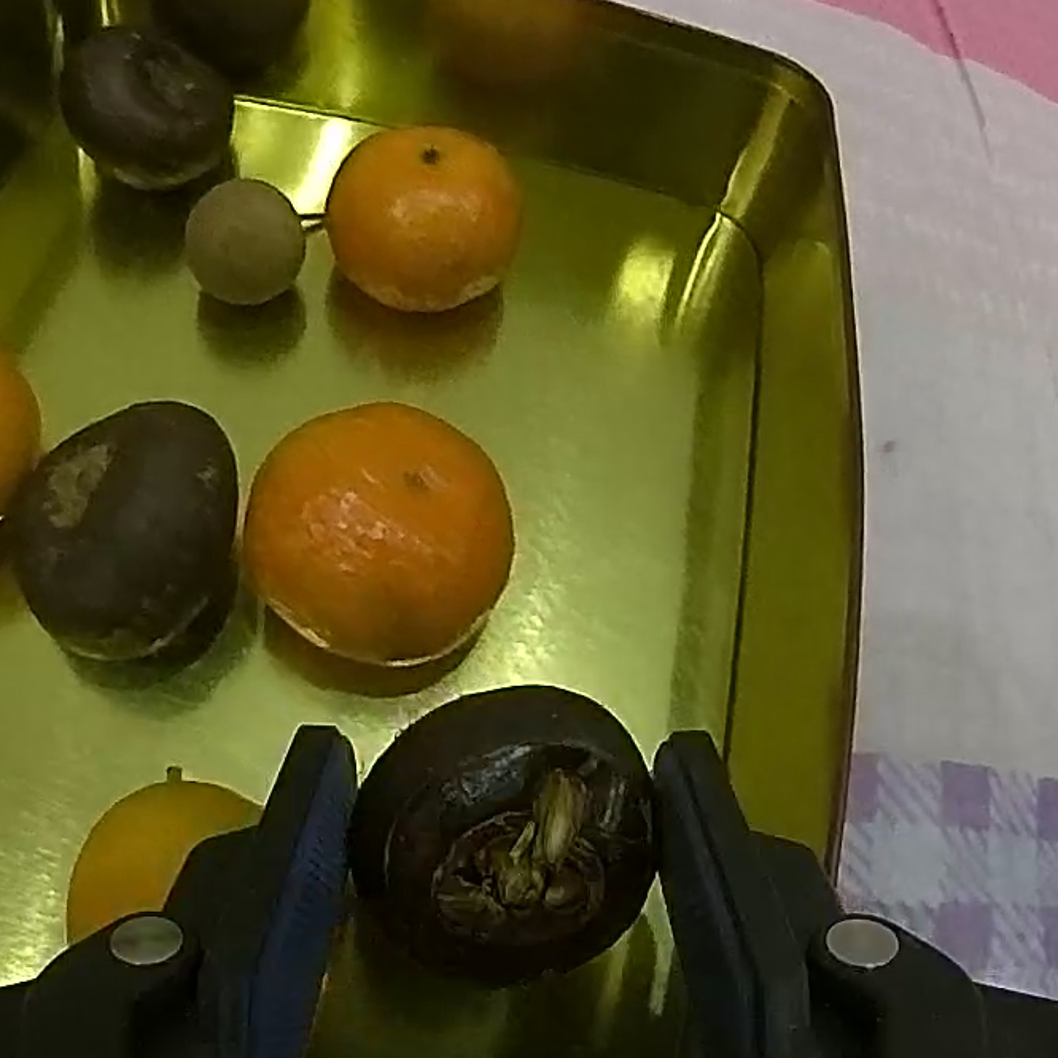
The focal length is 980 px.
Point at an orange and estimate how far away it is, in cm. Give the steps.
Position in the image: (376, 538)
Edges: (259, 472), (499, 592)
Span in pixels = √((499 − 259)² + (592 − 472)²) = 268 px
Real span ≈ 4.0 cm
Distance from the camera = focal length × real span / span in pixels = 980 × 4.0 / 268 = 14.6 cm
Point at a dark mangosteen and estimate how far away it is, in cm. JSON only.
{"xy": [508, 812], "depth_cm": 10.3}
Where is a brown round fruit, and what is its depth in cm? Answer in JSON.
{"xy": [128, 524], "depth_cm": 13.6}
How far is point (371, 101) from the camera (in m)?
0.216
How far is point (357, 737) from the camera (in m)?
0.154
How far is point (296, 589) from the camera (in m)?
0.140
